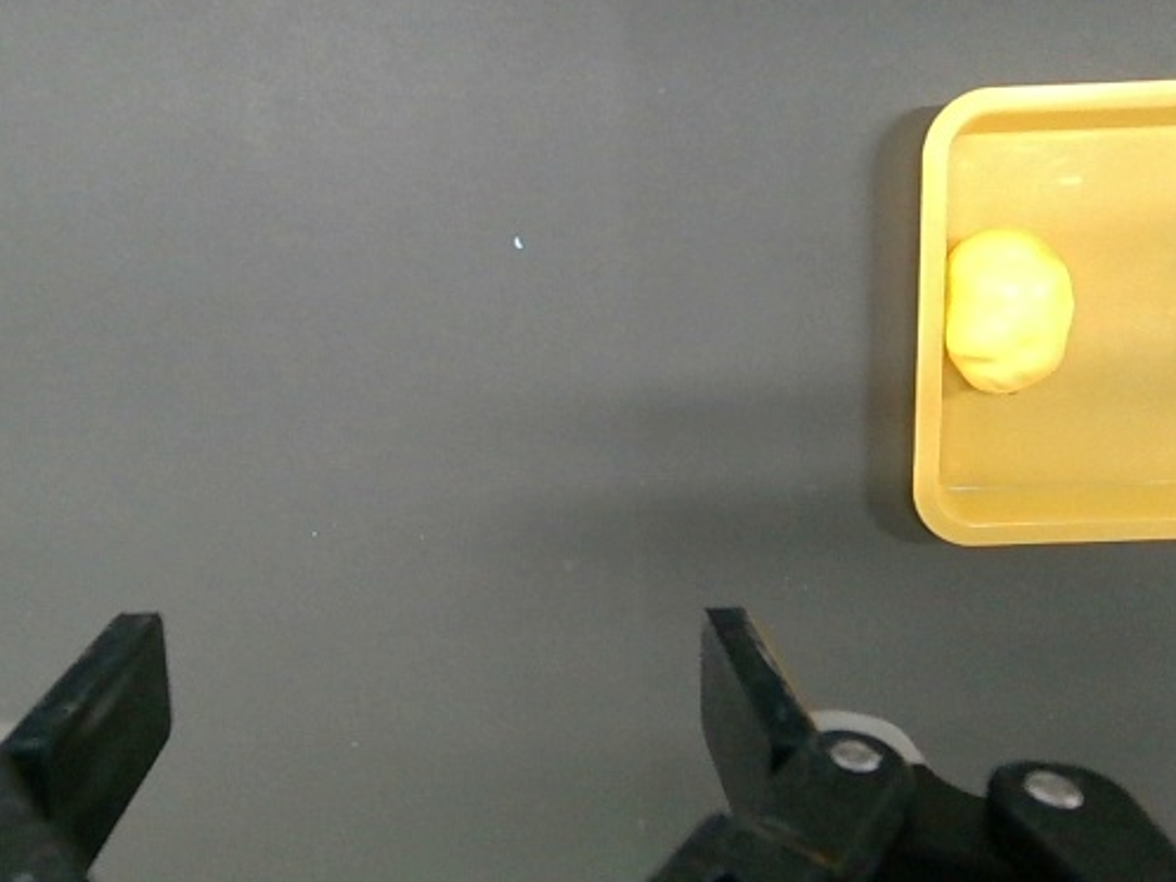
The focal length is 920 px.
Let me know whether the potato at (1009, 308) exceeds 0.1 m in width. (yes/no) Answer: no
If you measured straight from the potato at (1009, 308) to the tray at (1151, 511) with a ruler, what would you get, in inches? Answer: 6.5 in
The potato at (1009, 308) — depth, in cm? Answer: 50.0 cm
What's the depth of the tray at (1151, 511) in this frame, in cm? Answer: 53.8 cm
